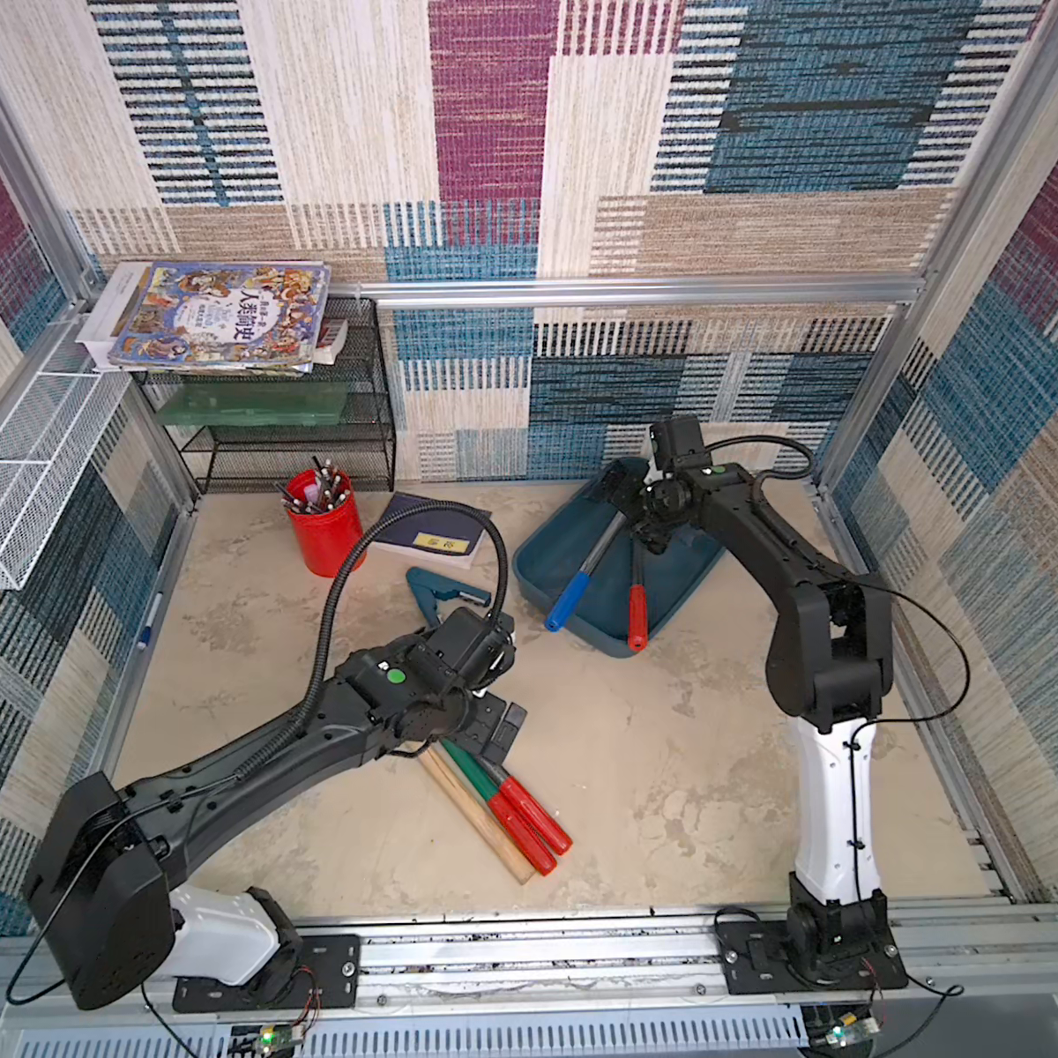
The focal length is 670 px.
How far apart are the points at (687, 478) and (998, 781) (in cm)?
59.8
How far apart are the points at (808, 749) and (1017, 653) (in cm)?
42.7
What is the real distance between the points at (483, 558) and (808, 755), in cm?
62.0
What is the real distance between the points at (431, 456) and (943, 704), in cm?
89.7
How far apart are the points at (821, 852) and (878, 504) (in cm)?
69.6
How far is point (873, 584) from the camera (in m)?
0.601
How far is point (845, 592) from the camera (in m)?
0.617
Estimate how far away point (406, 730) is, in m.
0.556
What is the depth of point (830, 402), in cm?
114.8
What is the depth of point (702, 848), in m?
0.834
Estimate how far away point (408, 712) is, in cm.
55.0
